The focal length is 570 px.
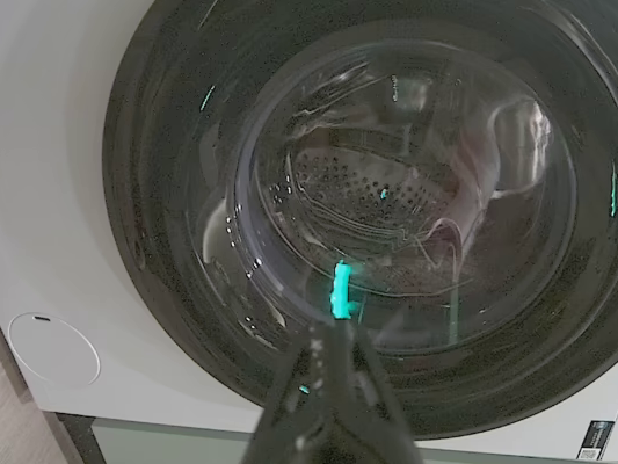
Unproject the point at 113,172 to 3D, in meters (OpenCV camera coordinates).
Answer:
(-0.163, -0.049, 0.489)

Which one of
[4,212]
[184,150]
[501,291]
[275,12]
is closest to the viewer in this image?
[275,12]

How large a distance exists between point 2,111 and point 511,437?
604mm

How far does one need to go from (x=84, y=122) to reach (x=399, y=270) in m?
0.315

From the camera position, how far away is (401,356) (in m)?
0.560

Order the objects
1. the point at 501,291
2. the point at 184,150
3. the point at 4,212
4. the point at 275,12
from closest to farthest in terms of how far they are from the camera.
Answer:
the point at 275,12, the point at 184,150, the point at 501,291, the point at 4,212

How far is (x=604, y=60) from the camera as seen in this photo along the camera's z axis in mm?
378

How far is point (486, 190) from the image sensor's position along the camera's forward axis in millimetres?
489

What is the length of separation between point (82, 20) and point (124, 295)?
269 mm

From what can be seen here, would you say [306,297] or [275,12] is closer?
[275,12]

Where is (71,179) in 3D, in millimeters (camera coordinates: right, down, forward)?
(-219, -48, 541)

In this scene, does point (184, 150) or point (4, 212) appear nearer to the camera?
point (184, 150)

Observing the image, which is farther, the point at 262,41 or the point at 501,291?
the point at 501,291

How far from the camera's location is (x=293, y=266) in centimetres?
56.1

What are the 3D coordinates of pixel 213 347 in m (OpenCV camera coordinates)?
(-0.094, 0.116, 0.569)

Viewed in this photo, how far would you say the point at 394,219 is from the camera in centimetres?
52.9

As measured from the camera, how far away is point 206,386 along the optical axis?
64.8cm

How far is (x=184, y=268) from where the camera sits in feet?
1.748

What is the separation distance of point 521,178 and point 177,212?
29.7 cm

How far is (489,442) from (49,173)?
21.19 inches

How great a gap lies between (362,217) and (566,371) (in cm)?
23.7

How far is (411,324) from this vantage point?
56.2 cm

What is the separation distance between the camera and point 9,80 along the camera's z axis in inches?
19.84
